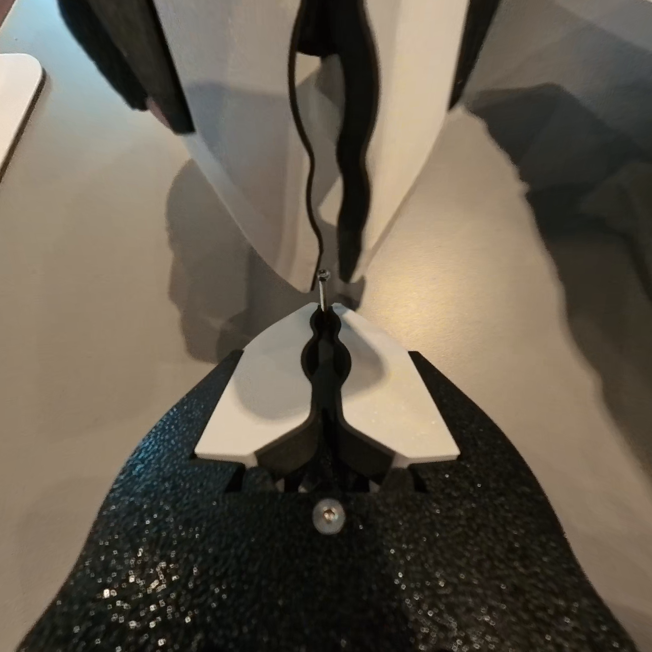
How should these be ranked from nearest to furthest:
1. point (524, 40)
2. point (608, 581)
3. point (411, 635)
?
point (411, 635) < point (608, 581) < point (524, 40)

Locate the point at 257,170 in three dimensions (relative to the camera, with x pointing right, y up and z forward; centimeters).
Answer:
(-1.6, 3.6, 6.3)

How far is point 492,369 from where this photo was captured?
13.4 centimetres

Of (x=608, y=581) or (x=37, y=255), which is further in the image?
(x=37, y=255)

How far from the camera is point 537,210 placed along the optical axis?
0.156m

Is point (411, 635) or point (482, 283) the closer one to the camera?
point (411, 635)

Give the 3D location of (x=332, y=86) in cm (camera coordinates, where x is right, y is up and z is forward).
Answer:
(0.5, 16.5, 18.8)

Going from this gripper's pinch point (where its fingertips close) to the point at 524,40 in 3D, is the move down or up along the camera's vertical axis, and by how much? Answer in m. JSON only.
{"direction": "up", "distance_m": 0.191}

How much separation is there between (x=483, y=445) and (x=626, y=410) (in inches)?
4.58

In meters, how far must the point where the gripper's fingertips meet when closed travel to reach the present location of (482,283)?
0.084

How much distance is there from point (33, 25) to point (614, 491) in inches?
19.87

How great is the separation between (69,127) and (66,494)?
240 millimetres

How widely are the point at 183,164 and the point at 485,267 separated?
0.199 m

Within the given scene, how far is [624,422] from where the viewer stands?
0.407 ft

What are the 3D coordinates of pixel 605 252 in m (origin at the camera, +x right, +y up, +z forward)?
(0.150, 0.039, 0.147)

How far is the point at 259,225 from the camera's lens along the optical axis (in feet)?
0.238

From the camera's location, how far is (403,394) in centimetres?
7.9

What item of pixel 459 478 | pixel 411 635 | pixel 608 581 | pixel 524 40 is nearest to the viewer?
pixel 411 635

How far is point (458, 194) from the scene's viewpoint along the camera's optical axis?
0.532 feet

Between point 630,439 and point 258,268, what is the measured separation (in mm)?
197

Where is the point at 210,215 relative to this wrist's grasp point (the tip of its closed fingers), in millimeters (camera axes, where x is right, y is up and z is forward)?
(-72, 60, 25)

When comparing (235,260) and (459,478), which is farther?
(235,260)

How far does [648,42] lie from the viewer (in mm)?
183

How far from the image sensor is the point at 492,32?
19.5cm

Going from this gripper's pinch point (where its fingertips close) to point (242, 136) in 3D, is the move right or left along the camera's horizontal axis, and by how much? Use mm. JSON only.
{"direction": "left", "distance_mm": 19}

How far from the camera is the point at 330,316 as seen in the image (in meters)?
0.120

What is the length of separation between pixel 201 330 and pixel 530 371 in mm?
169
